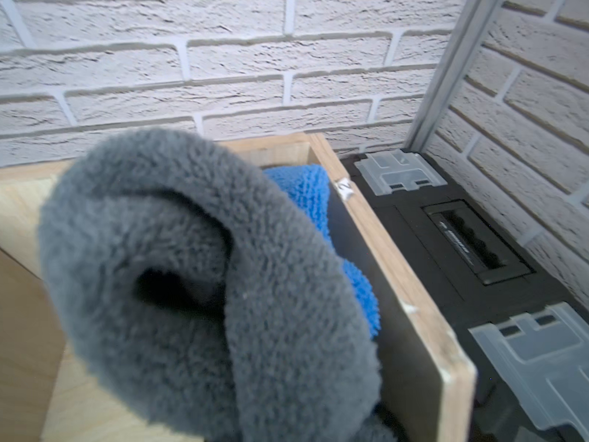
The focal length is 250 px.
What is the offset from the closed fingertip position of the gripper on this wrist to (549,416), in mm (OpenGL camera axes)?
(229, -110, -140)

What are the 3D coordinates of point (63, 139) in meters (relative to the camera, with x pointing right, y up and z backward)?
(-0.335, 0.110, -0.333)

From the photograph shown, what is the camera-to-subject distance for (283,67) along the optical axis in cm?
38.5

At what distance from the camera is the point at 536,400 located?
0.795 ft

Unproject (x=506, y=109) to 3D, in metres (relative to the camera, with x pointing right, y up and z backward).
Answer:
(0.314, 0.155, -0.391)

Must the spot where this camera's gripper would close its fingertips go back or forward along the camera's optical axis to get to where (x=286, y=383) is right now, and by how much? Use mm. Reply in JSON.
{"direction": "back", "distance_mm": 48}

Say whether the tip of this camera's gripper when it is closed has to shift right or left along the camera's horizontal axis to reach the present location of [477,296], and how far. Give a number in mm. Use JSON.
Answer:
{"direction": "right", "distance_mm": 220}

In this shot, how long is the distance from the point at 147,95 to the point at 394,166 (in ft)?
1.37

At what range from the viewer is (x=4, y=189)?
11.1 centimetres

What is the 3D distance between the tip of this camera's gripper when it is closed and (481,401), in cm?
25.7

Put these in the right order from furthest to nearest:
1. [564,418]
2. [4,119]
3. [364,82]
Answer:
[364,82]
[4,119]
[564,418]

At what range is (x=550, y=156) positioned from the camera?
0.35m

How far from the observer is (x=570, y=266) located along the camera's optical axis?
349 mm

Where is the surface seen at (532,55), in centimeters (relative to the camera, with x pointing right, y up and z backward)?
(31.5, 20.5, -35.0)

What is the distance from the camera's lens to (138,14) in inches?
11.27

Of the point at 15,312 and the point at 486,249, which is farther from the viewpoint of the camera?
the point at 486,249

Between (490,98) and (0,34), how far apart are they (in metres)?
0.65

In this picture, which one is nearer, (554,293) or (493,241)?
(554,293)

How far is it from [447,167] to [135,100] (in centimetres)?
54.9

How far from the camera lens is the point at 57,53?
276 millimetres

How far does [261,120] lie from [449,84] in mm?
335

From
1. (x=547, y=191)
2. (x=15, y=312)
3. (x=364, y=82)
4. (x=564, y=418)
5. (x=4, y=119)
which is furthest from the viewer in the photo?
(x=364, y=82)

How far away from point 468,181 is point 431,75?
0.635 ft

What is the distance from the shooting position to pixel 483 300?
0.30 m

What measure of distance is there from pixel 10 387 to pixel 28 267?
6.1cm

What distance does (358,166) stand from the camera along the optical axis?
1.486 ft

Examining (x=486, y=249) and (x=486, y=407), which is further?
(x=486, y=249)
